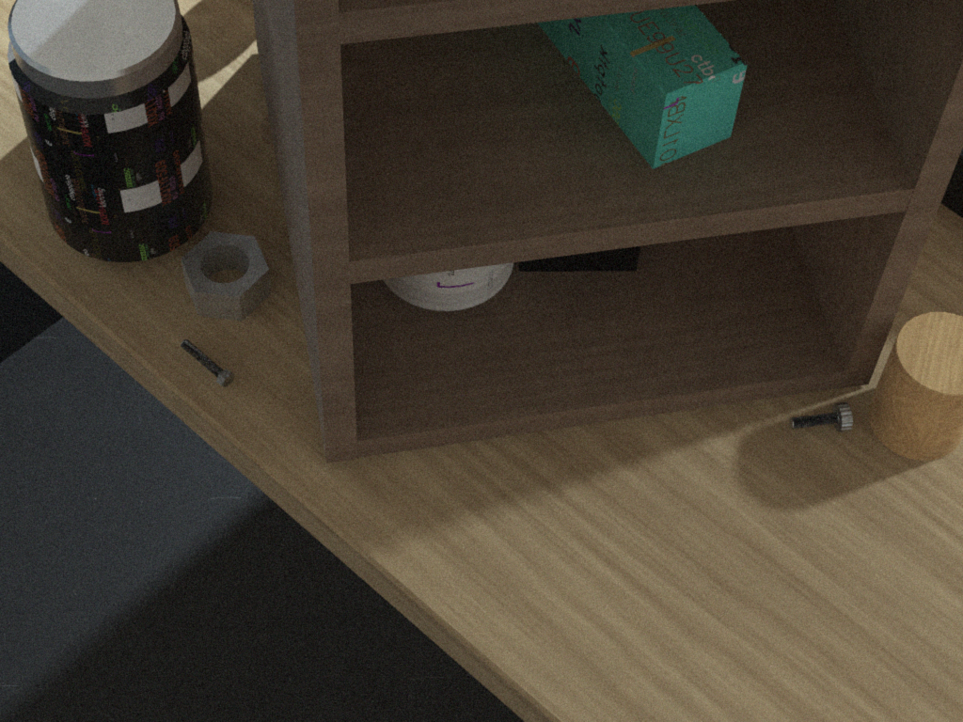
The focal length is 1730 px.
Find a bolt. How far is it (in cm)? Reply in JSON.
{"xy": [209, 364], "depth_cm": 84.2}
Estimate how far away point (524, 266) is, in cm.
86.4
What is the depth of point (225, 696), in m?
1.485
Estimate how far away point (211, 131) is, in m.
0.936
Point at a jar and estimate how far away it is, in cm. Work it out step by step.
Pixel: (113, 122)
Opposite edges: (28, 137), (201, 113)
Span in pixels = √((201 − 28)² + (137 − 113)²) = 175 px
Real span ≈ 8.2 cm
Distance from the camera = focal length × real span ÷ span in pixels = 1730 × 8.2 ÷ 175 = 81.1 cm
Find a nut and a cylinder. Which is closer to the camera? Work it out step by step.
Nut: pixel (222, 258), depth ≈ 87.5 cm
Cylinder: pixel (922, 389), depth ≈ 79.0 cm
Comparison: 79.0 < 87.5
Answer: cylinder
